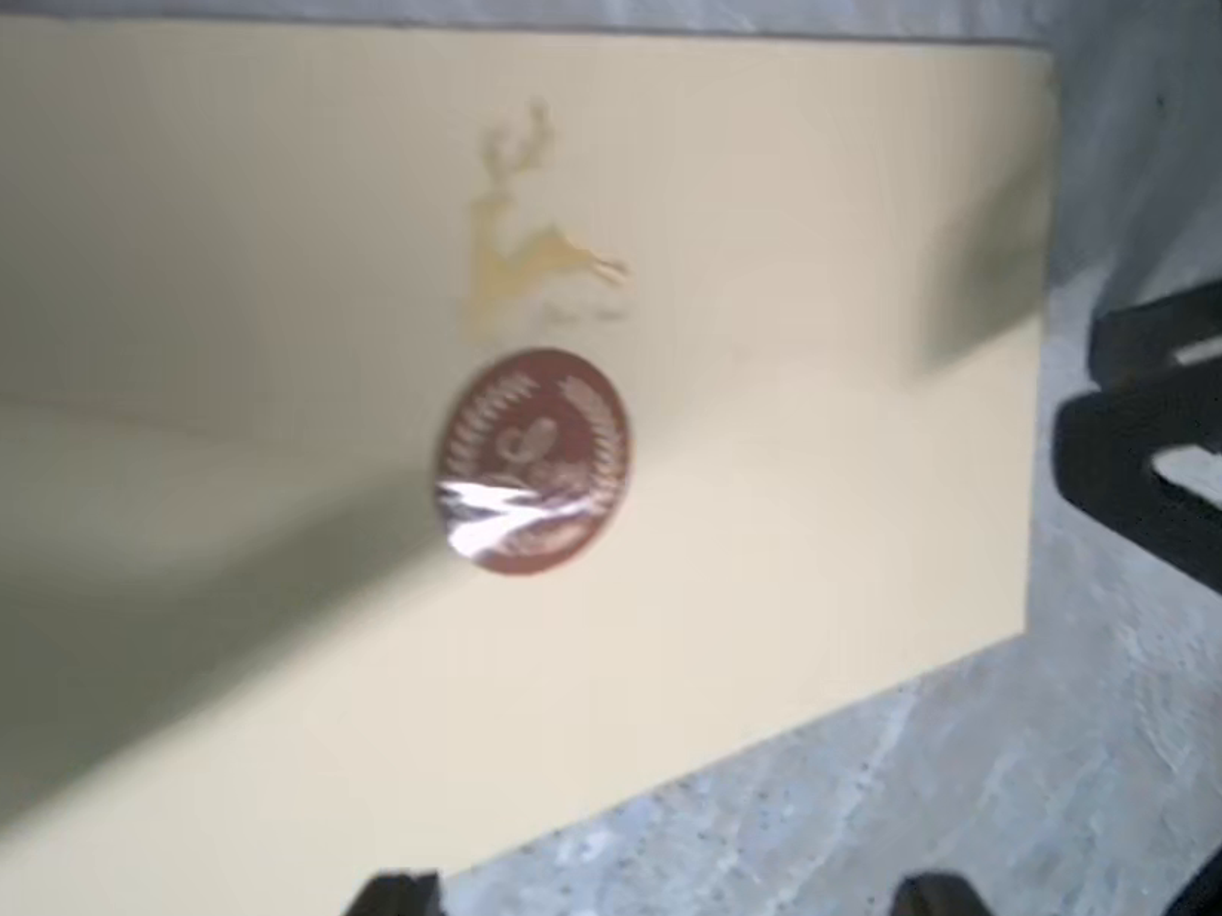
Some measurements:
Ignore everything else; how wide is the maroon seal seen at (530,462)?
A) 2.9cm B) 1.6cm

A) 2.9cm

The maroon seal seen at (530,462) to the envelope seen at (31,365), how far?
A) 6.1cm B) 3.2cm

A) 6.1cm

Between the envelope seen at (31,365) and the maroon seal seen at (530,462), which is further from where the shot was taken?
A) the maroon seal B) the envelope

A) the maroon seal

